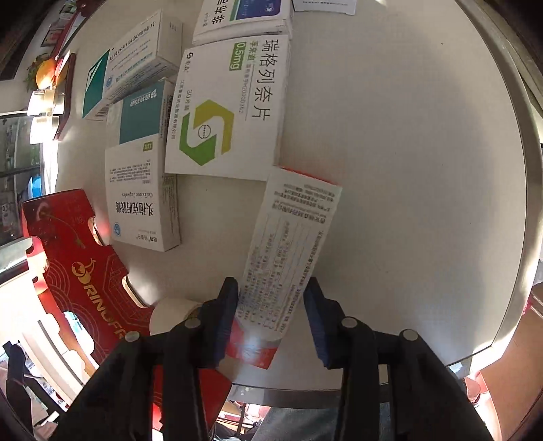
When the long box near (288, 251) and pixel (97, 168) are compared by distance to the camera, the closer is the long box near (288, 251).
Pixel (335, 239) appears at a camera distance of 0.128 metres.
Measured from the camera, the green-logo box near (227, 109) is 0.103 metres away.
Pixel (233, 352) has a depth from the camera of 0.130 metres.
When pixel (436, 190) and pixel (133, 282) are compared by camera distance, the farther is pixel (133, 282).
